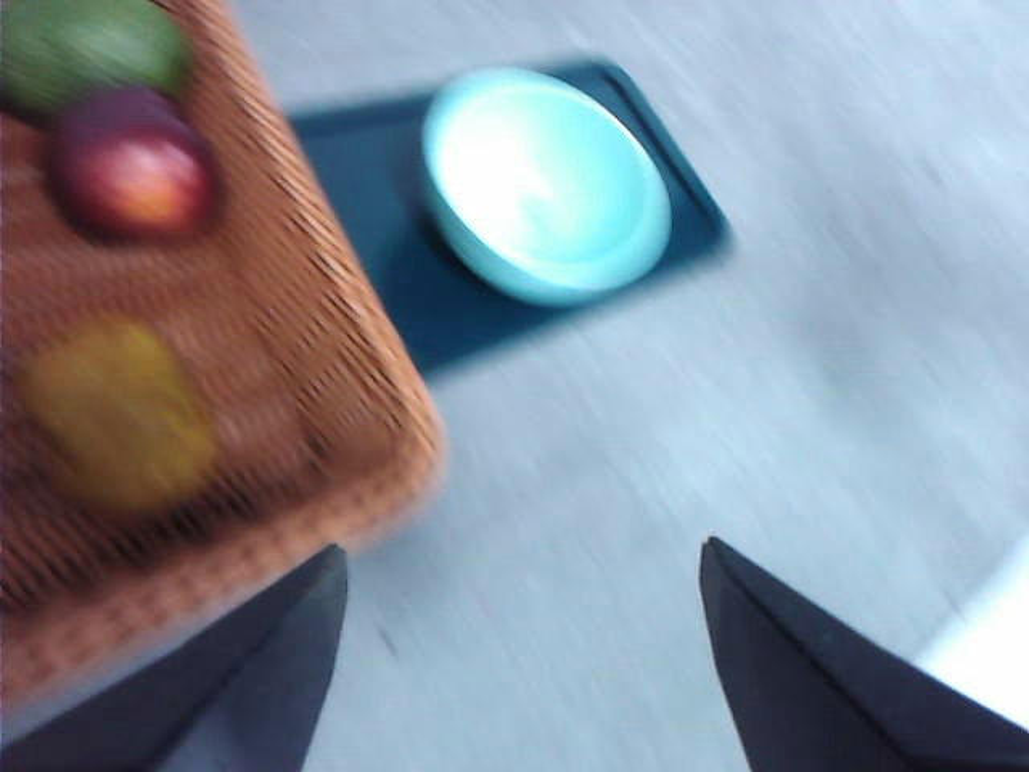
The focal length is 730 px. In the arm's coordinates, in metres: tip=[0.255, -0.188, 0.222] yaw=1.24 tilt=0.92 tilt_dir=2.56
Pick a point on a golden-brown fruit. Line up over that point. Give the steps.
Golden-brown fruit: pixel (111, 415)
Spot straight below the gripper: (369, 704)
Gap right in the picture: about -0.102 m
Gap up in the picture: about 0.078 m
Picture right, in the arm's axes = (cos(yaw), sin(yaw)) = (cos(1.24), sin(1.24)) = (0.325, 0.946)
Picture up, in the arm's axes = (-sin(yaw), cos(yaw)) = (-0.946, 0.325)
Move = gap right * picture right + gap up * picture up = -0.102 * (0.325, 0.946) + 0.078 * (-0.946, 0.325) = (-0.107, -0.071) m
New position = tip + move = (0.255, -0.188) + (-0.107, -0.071) = (0.148, -0.259) m
Length of the move = sqrt((-0.107)^2 + (-0.071)^2) = 0.128 m
Lined up to begin with (within 0.02 m)? 0.128 >= 0.02, so no
